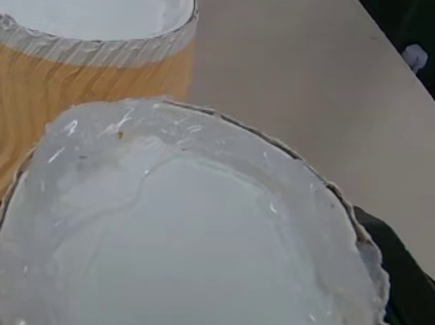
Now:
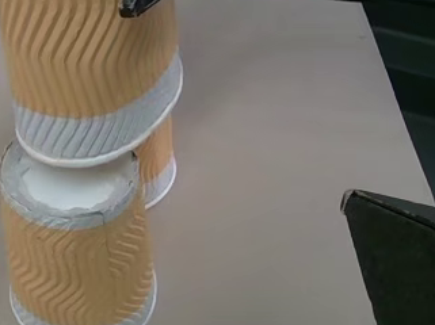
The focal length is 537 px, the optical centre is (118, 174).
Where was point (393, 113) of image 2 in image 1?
[432, 129]
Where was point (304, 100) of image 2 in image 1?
[314, 112]
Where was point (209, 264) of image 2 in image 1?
out of view
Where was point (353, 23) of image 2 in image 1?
[344, 22]
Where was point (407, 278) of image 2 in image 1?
on the gripper
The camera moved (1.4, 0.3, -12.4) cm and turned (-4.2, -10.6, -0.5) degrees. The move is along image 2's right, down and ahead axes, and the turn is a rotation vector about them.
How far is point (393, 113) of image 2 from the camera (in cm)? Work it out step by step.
Same point in image 1: (432, 129)
Lens distortion: too large to triangulate
Estimated depth ≈ 33.6 cm
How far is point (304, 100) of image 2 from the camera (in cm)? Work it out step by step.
Same point in image 1: (314, 112)
Lens distortion: small
With the camera's turn undone = (314, 112) rotated by (4.2, 10.6, 0.5) degrees = (440, 66)
Shift in x = 440 − 304 = 136 px
Pixels from centre = 440 − 118 = 322 px
Depth = (focal length × move right − pixels from centre × move ahead) / shift = (537 × 1.4 − 322 × (-12.4)) / 136 = (751.8 − (-3992.8)) / 136 = 4744.6 / 136 = 34.9 cm
